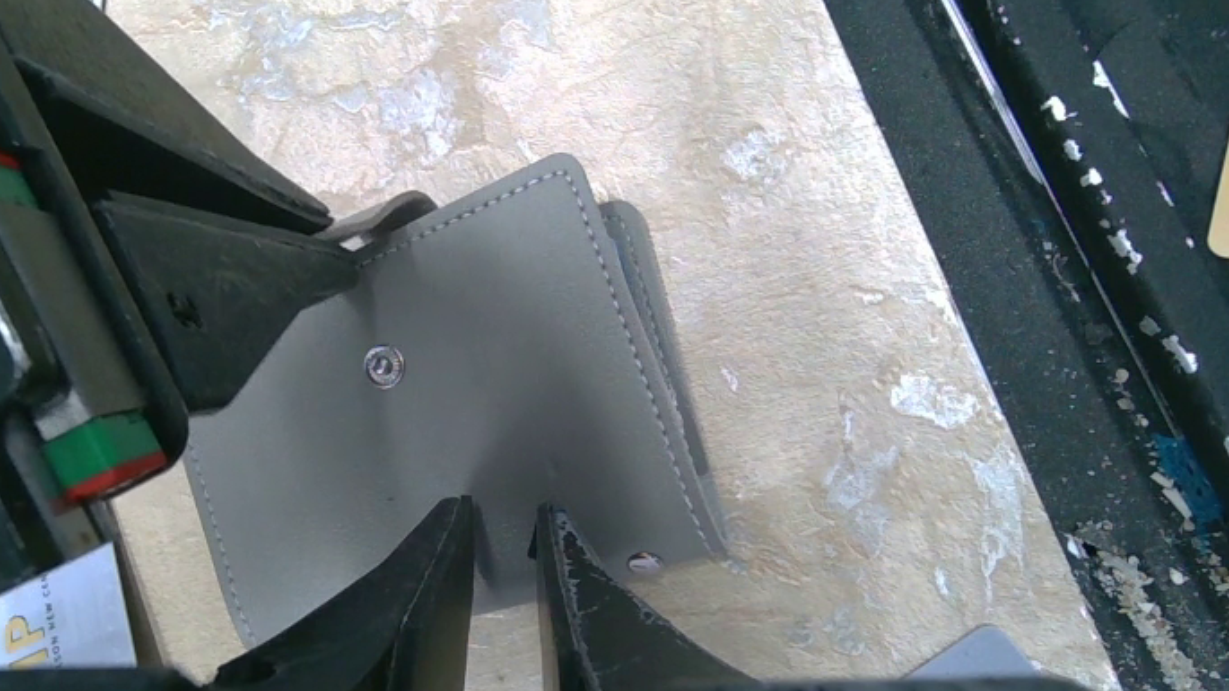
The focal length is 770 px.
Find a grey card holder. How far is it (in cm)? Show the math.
Position in the image: (503, 302)
Edges: (189, 467), (673, 345)
Size in pixels = sqrt((673 - 189)^2 + (467 - 345)^2) = 499 px
Physical size: about 10.6 cm
Depth = focal length * physical size / size in pixels = 770 * 10.6 / 499 = 16.4 cm
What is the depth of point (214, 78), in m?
0.199
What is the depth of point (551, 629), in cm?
8.8
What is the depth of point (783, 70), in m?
0.153
